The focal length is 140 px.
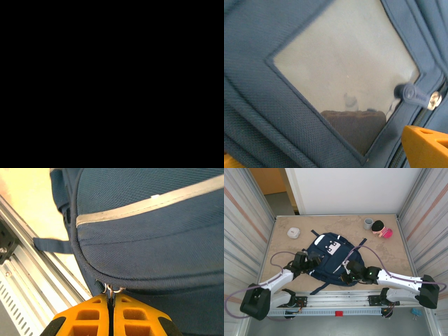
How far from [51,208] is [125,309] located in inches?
10.18

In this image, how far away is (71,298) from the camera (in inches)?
8.86

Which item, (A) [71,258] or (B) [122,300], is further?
(A) [71,258]

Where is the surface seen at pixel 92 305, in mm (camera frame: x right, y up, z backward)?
(-11, -29, -74)

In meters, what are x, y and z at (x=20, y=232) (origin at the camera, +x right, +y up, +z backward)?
(-0.198, 0.042, -0.291)

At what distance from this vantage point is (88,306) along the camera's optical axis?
7.3cm

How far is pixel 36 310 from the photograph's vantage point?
9.88 inches

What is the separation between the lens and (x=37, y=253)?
266 millimetres

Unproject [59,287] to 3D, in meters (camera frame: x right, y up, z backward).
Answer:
(-0.093, -0.063, -0.237)

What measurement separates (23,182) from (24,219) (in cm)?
8.9

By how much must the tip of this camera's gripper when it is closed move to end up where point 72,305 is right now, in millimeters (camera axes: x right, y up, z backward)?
(-67, -52, -129)

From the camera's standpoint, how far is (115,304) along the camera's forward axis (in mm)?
75

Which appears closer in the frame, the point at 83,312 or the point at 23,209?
the point at 83,312

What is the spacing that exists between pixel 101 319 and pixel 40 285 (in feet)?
0.767

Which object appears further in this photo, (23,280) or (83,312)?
(23,280)

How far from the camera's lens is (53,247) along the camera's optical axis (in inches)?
9.70

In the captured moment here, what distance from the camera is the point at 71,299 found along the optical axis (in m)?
0.225

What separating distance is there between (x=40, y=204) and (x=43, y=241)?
8.4cm

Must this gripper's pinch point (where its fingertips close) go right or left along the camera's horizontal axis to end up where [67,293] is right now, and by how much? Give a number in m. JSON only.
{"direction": "left", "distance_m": 0.077}

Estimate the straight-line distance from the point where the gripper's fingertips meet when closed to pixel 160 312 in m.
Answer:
0.036

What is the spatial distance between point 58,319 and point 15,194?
0.362 meters

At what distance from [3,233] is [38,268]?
0.122 meters

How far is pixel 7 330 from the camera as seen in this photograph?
0.879 ft

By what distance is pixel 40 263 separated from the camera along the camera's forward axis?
261 millimetres

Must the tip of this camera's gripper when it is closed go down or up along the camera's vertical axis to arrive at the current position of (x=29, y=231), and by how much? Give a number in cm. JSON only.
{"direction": "up", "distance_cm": 7.7}
